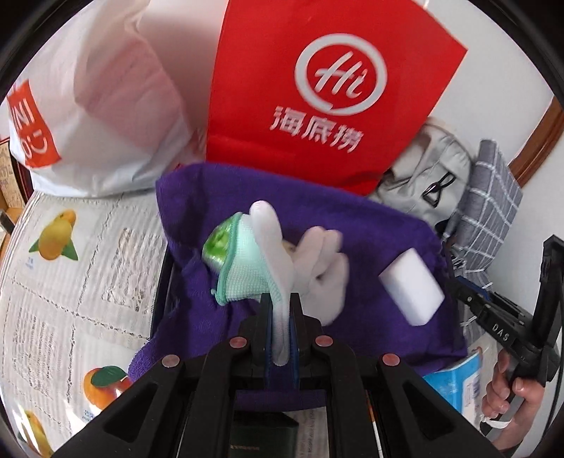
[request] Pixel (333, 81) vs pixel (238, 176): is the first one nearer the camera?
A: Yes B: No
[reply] A
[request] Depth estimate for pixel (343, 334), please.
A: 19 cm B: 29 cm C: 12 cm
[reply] A
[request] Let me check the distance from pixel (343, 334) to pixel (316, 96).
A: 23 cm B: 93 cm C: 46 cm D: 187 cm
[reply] A
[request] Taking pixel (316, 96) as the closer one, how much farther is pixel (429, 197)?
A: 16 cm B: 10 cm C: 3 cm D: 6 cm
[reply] B
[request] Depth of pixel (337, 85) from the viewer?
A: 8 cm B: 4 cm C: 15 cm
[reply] C
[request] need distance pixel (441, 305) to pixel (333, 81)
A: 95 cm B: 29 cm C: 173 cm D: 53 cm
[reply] B
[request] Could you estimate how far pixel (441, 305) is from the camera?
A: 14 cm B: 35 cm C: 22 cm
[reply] C
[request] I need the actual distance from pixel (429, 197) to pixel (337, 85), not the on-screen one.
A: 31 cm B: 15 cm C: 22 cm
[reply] C
